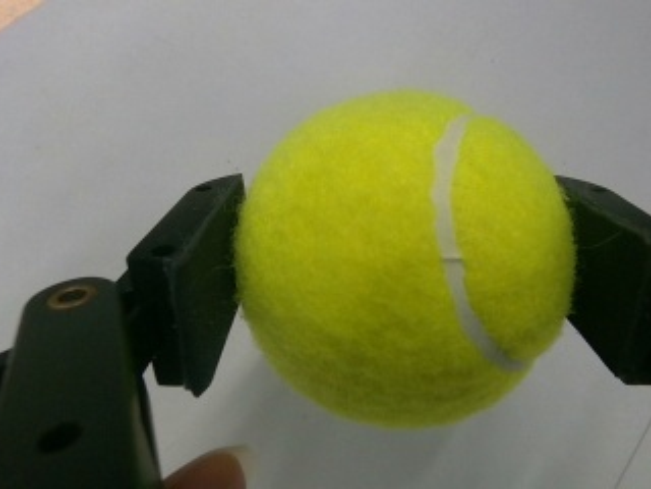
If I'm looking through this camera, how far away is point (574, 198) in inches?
3.7 inches
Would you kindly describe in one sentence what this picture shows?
A yellow-green tennis ball is held between the two dark jaws of a gripper above a pale, plain surface, with a fingertip peeking in at the bottom.
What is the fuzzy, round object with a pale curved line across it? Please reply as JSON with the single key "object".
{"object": "tennis ball"}
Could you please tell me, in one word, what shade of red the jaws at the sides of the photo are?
Black
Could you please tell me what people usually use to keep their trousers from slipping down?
A belt or braces
